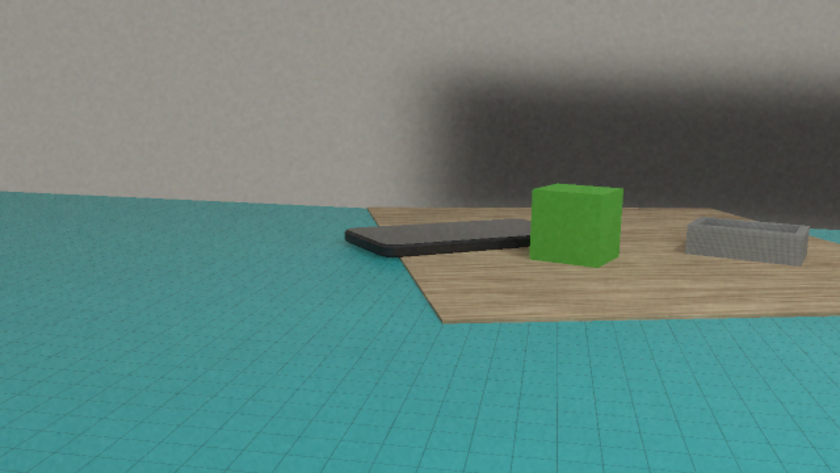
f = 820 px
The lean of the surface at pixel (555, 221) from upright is 0°.
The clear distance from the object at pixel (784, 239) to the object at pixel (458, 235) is 3 inches.
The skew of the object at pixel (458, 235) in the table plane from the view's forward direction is 62°.
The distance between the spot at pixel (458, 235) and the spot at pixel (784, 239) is 8 inches.
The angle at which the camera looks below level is 10°.
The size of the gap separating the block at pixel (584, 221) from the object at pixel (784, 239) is 2 inches.
